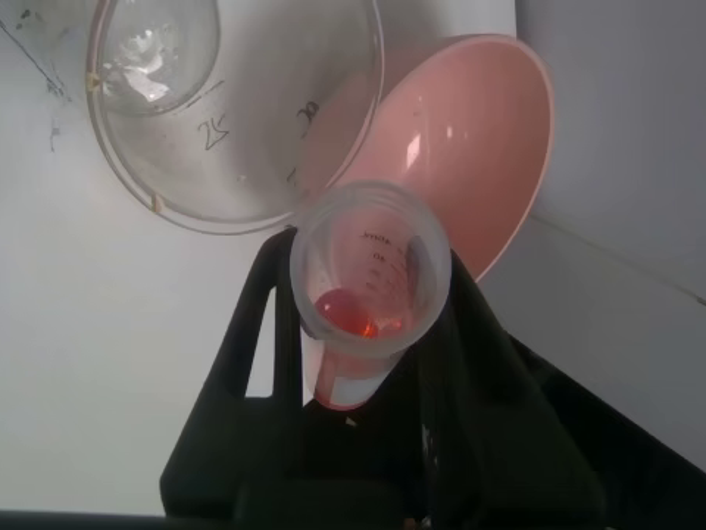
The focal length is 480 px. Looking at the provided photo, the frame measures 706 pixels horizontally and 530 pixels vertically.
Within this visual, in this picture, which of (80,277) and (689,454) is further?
(689,454)

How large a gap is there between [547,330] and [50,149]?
0.596m

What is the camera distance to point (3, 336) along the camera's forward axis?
20.9 cm

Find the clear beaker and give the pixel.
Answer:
[230,102]

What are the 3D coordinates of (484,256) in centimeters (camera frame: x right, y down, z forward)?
(7.9, -0.5, 29.7)

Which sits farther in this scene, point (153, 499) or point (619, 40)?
point (153, 499)

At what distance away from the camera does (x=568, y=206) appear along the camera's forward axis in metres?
0.411

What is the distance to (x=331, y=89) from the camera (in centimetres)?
25.4

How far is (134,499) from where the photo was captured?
31.7cm

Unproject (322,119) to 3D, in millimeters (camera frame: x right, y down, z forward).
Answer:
(-16, -73, 241)

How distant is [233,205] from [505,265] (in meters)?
0.421

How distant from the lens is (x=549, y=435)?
0.250ft

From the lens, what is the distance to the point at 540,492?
0.068 meters

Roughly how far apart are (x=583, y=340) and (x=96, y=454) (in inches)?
20.21

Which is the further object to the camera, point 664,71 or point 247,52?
point 664,71

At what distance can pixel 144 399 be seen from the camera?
0.280m

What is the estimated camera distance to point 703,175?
295mm

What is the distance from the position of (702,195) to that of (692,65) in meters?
0.086
